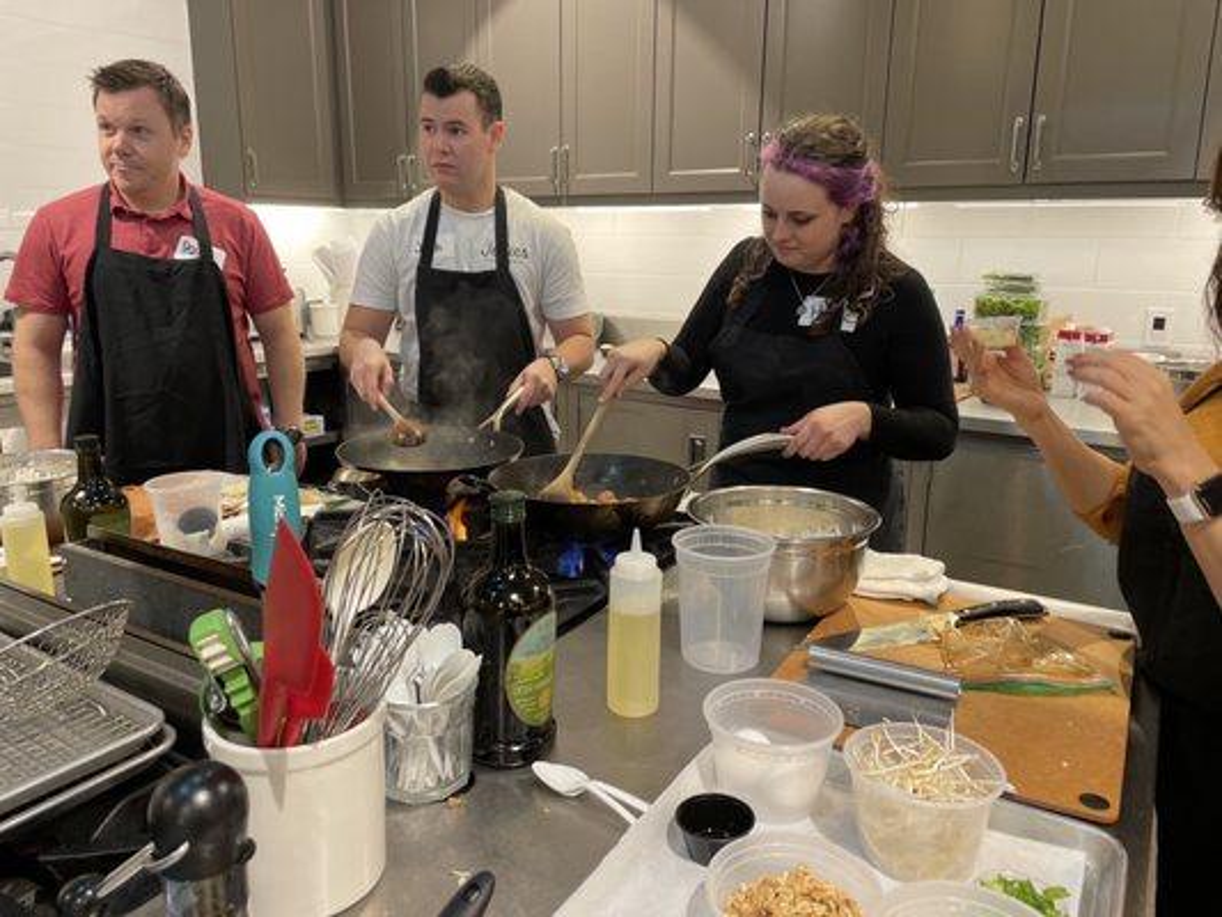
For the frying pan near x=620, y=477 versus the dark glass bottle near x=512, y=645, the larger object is the frying pan.
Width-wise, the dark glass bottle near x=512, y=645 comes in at 0.09 m.
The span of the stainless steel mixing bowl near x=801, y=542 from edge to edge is 0.23 m.
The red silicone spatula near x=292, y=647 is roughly 0.05 m across.
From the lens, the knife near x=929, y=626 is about 1.66 m away.
